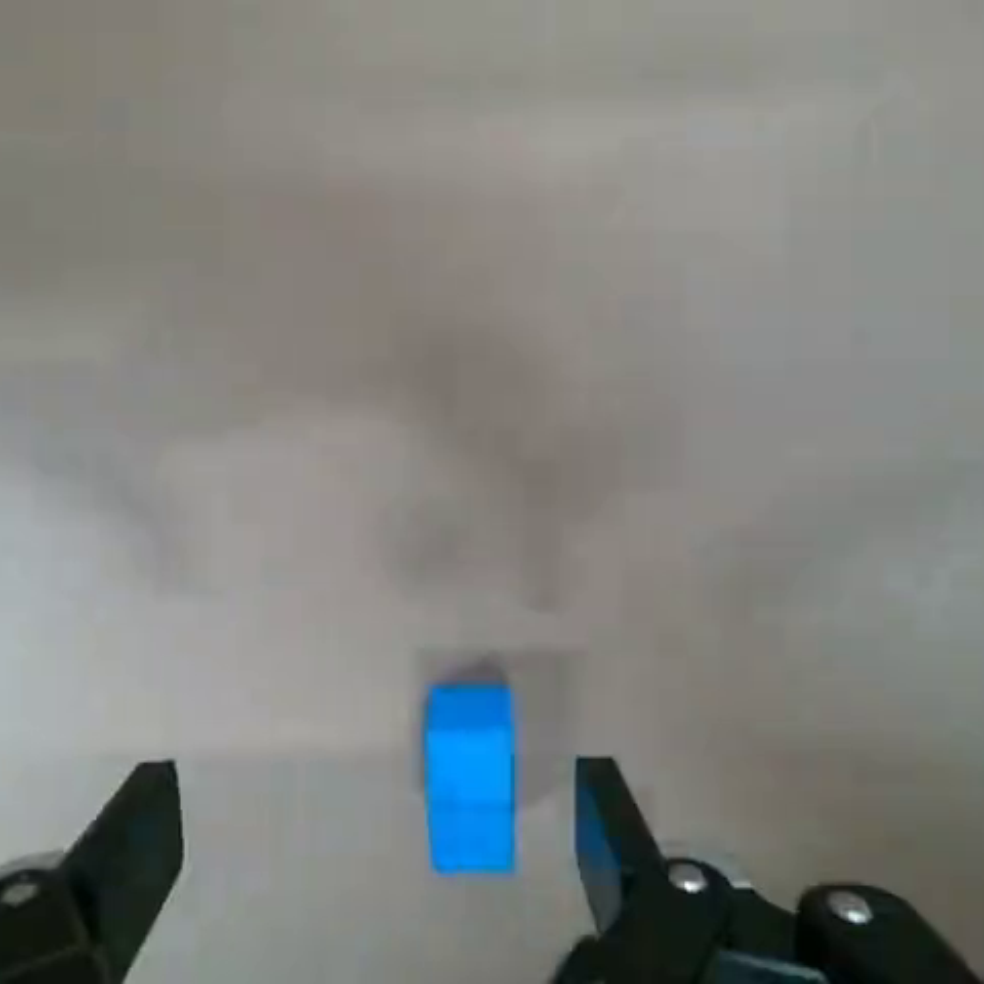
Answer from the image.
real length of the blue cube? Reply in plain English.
Maybe 1.6 inches.
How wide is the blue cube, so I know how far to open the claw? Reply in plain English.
That'd be about 0.8 inches.
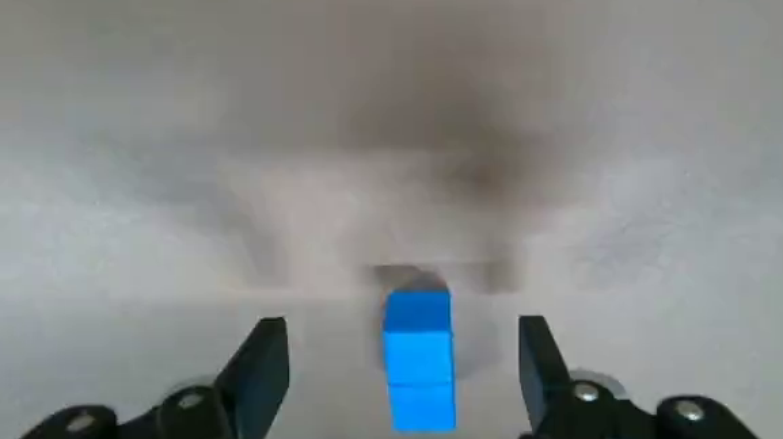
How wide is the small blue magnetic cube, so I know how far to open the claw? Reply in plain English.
That'd be about 0.7 inches.
